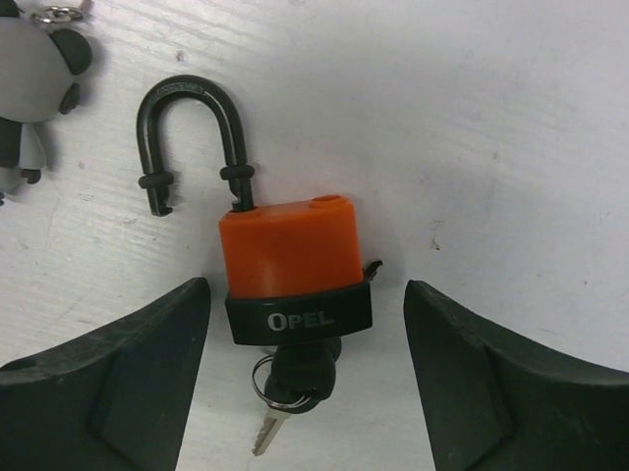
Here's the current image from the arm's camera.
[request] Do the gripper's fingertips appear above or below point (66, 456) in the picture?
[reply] Above
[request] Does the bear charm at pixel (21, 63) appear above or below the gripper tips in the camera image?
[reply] Above
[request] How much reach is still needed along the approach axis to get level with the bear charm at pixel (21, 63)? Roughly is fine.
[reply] 2 cm
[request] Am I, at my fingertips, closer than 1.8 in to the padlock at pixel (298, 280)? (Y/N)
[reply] Y
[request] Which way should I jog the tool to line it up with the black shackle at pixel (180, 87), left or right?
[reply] Left
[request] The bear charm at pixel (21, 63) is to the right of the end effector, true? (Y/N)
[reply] N
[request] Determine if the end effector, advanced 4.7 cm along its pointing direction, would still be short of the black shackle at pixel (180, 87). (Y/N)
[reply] N
